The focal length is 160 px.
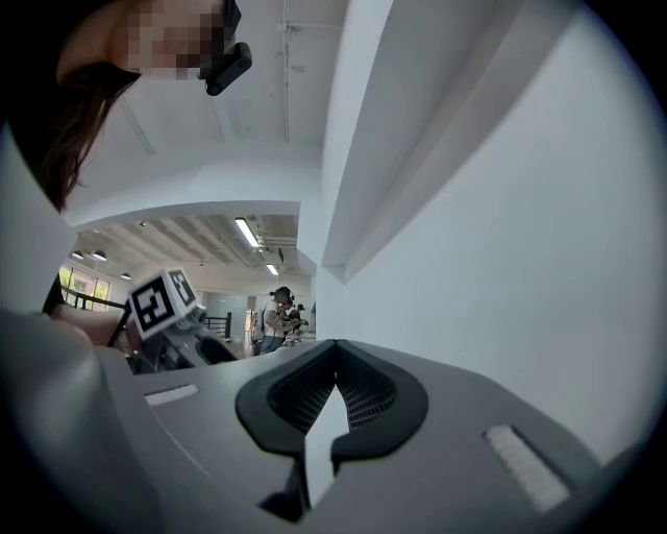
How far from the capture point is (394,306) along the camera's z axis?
43.4 cm

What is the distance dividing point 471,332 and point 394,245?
0.30 metres

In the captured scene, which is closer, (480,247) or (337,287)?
(480,247)

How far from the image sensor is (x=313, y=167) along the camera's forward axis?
1499 millimetres

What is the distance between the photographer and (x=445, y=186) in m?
0.24

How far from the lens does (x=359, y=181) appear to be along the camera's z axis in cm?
41.5

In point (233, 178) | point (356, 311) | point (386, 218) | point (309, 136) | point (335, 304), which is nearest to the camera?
point (386, 218)

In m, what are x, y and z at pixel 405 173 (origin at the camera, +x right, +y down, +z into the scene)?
(0.185, -0.239, 0.359)

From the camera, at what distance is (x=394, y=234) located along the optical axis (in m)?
0.44

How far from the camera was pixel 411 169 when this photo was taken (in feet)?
1.10

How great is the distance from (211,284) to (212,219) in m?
3.89

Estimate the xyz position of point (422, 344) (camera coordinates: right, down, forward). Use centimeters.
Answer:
(19.4, 17.8, 30.2)

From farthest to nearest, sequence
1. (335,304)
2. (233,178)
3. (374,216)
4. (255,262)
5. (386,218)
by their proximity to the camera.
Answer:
(255,262), (233,178), (335,304), (374,216), (386,218)

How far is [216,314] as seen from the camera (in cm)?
593.3

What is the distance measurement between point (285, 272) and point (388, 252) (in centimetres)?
647.9

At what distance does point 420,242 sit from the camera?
327 millimetres

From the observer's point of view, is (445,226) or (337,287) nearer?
(445,226)

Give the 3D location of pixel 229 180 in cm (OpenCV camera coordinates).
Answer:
(-105.8, -84.3, 130.1)

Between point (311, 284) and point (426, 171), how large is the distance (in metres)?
6.56

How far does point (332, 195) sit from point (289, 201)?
0.90 meters

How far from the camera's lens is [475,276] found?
19.2 cm

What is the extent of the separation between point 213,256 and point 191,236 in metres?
1.56

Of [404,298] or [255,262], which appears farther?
[255,262]
